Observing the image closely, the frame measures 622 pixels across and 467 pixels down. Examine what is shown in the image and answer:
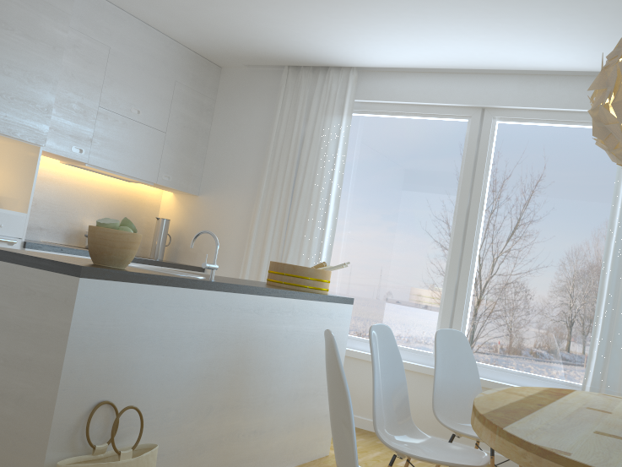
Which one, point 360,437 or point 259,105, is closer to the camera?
point 360,437

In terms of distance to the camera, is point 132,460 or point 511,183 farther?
point 511,183

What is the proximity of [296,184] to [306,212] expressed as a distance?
9.5 inches

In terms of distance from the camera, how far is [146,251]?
21.4 feet

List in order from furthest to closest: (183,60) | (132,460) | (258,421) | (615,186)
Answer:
(183,60) → (615,186) → (258,421) → (132,460)

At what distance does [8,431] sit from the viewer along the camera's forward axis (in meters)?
2.51

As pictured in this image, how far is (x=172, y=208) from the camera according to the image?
21.5ft

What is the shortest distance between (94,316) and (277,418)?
1596 mm

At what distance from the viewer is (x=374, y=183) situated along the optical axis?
5.85 metres

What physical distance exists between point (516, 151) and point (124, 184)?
3.12 meters

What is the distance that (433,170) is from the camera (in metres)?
5.66

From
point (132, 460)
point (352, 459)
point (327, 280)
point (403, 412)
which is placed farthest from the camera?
point (327, 280)

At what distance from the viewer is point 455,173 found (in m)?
5.59

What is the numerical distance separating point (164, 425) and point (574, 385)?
3.11 m

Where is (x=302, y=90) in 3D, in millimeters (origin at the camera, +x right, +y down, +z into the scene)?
(-69, -1162, 6045)

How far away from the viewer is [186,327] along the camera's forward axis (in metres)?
3.05

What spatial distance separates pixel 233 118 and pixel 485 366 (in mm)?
2886

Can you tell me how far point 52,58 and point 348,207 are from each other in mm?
2519

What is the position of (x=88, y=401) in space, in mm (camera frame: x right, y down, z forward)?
(-771, 581, 2573)

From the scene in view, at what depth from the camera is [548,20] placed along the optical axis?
169 inches

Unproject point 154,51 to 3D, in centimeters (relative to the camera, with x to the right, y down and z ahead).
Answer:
(-121, -140, 566)

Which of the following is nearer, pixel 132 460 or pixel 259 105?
pixel 132 460

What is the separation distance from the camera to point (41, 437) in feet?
8.01
